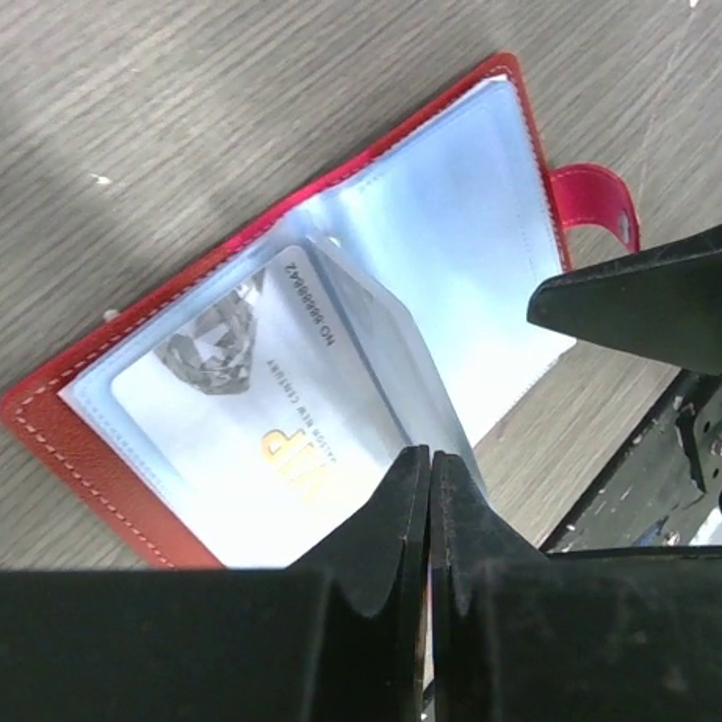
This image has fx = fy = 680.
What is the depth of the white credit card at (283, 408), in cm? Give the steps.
Real size ≈ 5.4 cm
Opposite edges: (183, 482), (359, 353)
Apparent size = √((359 − 183)² + (482 − 353)²) = 218 px
Depth = focal length × real size / apparent size = 680 × 5.4 / 218 = 16.8 cm
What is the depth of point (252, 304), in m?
0.157
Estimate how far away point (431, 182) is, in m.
0.179
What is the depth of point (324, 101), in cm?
16.1
